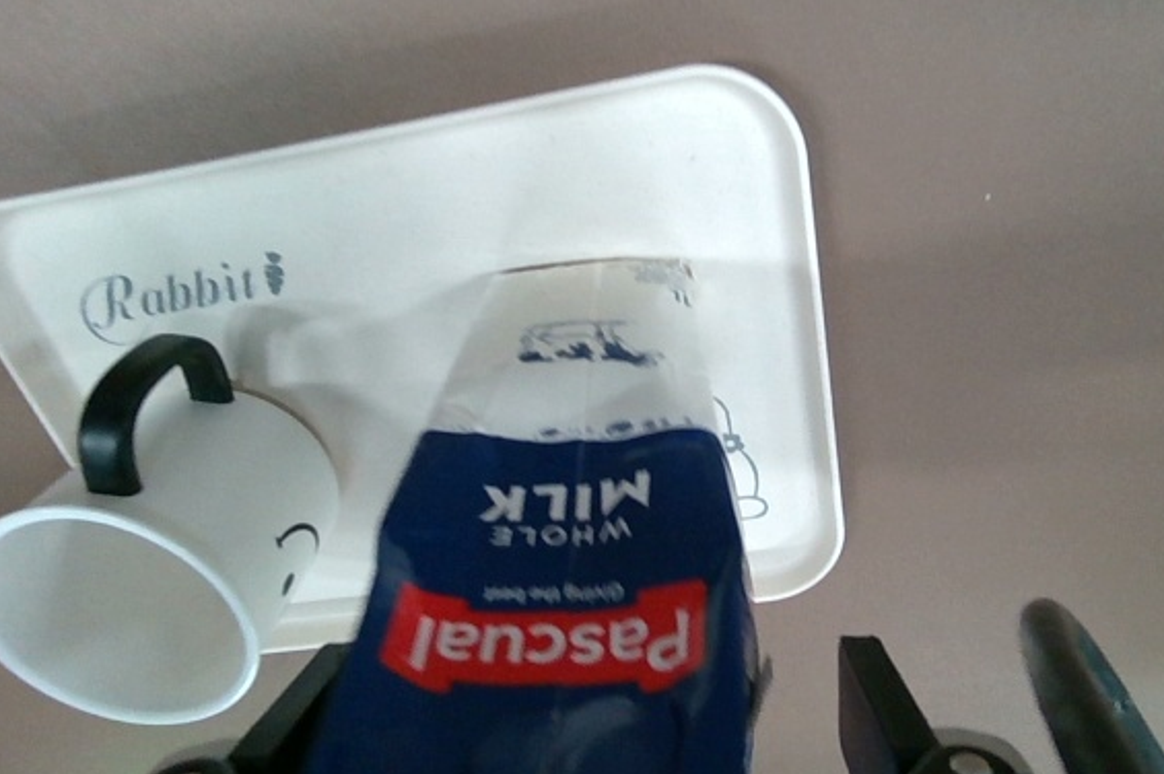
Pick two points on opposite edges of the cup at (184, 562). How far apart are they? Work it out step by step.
Actual size ≈ 8.1 cm
Opposite edges: (66, 473), (270, 627)
Size in pixels = √((270 − 66)² + (627 − 473)²) = 256 px
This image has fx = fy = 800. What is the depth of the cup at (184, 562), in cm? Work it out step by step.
Depth = focal length × actual size ÷ size in pixels = 800 × 8.1 ÷ 256 = 25.3 cm
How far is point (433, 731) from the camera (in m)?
0.10
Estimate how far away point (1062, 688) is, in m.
0.10
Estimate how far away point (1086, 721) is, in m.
0.10
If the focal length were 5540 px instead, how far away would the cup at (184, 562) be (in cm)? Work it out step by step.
Depth = focal length × actual size ÷ size in pixels = 5540 × 8.1 ÷ 256 = 175.3 cm
